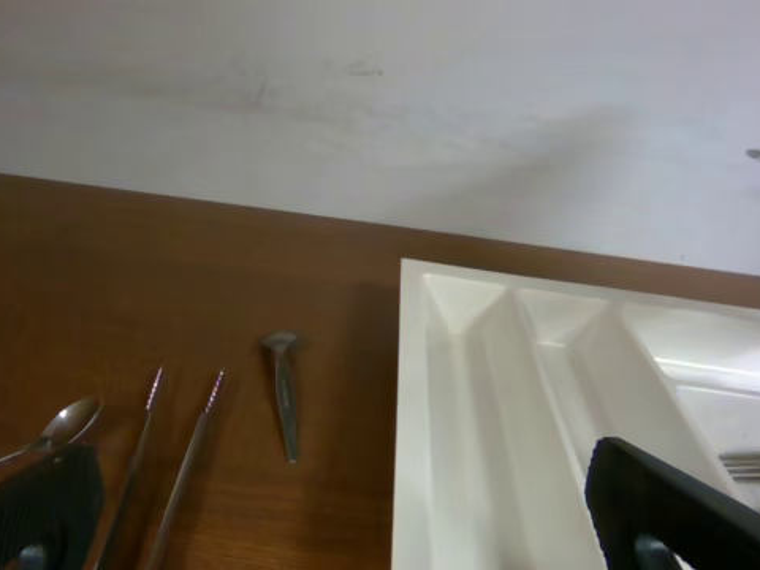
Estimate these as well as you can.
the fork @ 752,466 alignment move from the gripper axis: right 263 mm, down 179 mm
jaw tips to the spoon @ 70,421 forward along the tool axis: 167 mm
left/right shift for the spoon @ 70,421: left 166 mm
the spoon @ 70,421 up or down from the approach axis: down
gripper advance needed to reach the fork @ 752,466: 176 mm
